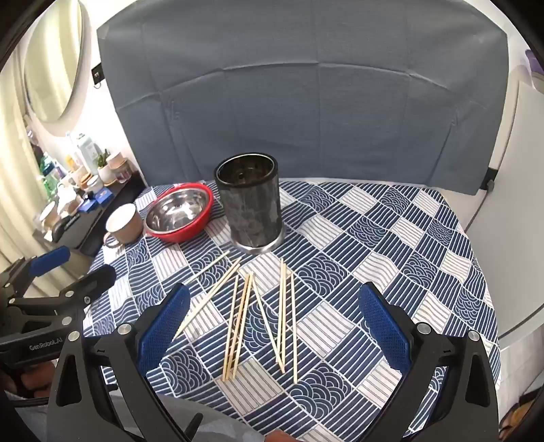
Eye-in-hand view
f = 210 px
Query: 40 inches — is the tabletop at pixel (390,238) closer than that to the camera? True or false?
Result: True.
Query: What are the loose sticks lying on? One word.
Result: Tablecloth
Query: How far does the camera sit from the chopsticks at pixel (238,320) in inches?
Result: 12.4
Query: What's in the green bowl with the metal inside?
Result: Nothing; and the bowl is red, not green.
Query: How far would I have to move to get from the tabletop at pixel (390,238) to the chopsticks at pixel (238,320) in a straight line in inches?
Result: 13.6
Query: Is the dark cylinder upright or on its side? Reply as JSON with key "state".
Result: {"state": "upright"}
